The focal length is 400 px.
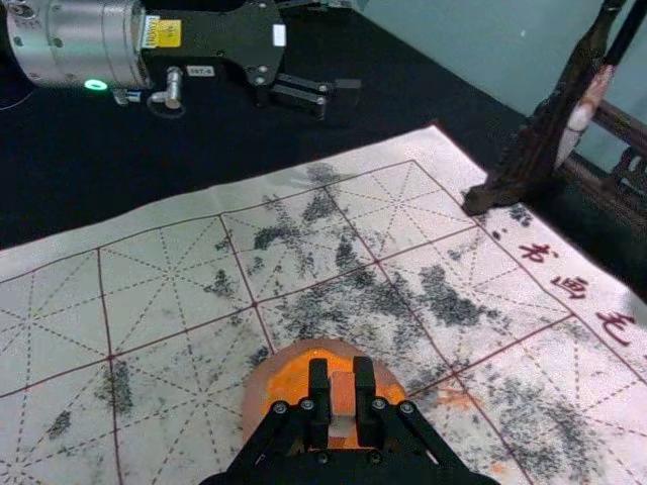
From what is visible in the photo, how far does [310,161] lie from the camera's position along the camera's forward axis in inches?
15.49

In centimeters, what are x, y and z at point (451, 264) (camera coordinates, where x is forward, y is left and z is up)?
(30.5, -10.0, -1.6)

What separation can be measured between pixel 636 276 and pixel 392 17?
0.50m

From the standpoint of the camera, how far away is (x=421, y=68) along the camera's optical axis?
525mm

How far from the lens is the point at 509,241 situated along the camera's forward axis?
318 mm

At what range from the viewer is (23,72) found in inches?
10.13

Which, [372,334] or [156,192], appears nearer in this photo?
[372,334]

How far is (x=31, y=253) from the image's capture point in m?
0.31

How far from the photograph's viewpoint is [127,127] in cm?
43.0

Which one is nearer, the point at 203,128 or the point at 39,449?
the point at 39,449

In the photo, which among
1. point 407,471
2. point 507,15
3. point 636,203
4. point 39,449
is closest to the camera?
point 407,471

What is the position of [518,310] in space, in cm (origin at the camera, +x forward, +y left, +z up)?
(27.5, -13.7, -4.7)

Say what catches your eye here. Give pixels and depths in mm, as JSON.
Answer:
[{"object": "dish", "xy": [257, 393], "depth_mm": 226}]

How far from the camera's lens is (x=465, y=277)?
0.30 m

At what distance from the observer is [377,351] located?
0.26 metres

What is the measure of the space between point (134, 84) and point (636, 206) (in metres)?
0.34

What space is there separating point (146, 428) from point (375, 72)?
0.48 m

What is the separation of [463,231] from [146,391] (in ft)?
0.85
